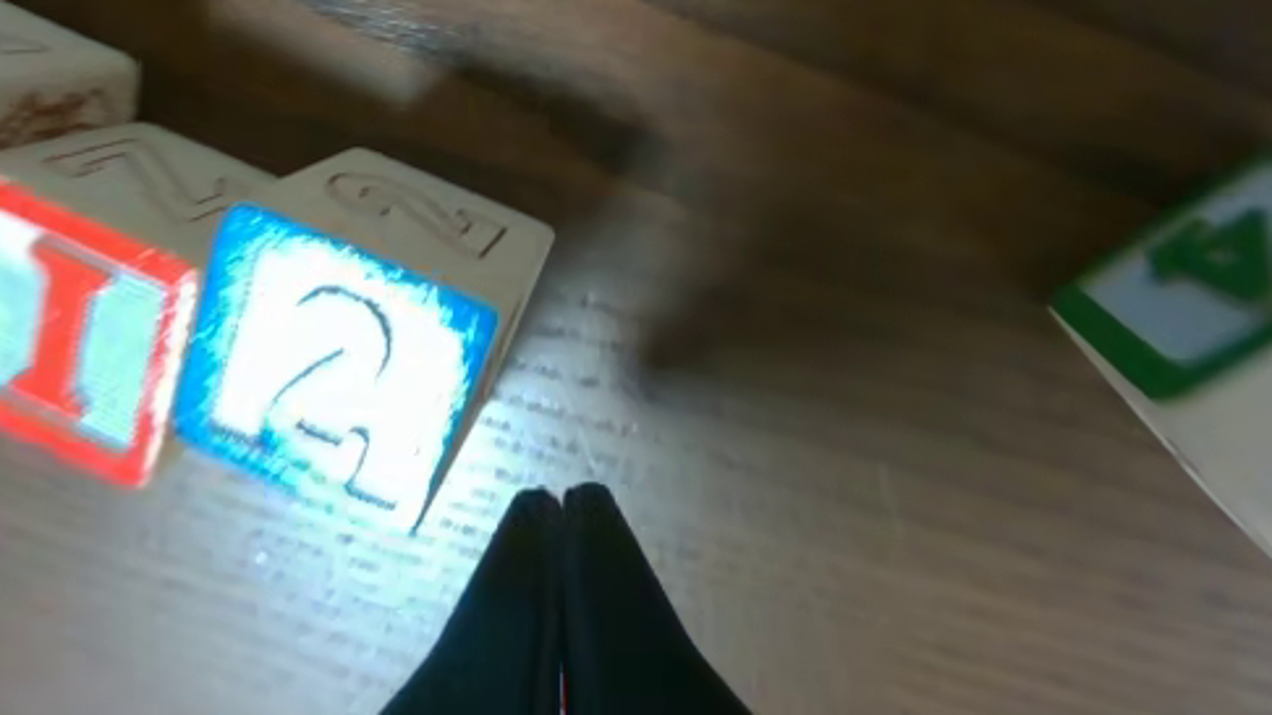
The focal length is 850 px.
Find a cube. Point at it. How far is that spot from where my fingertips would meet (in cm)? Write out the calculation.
Where the fingertips would meet: pixel (547, 551), depth ≈ 9.5 cm
Cube: pixel (375, 268), depth ≈ 8.3 cm
Forward = object depth - fingertip depth = 8.3 - 9.5 = -1.2 cm
Right of the fingertips ≈ -1.7 cm
Down from the fingertips ≈ -3.2 cm
Distance = sqrt(forward^2 + right^2 + down^2) = sqrt((-1.2)^2 + (-1.7)^2 + (-3.2)^2) = 3.8 cm
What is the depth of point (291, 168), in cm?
11.4
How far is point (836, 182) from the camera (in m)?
0.102
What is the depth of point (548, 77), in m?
0.105
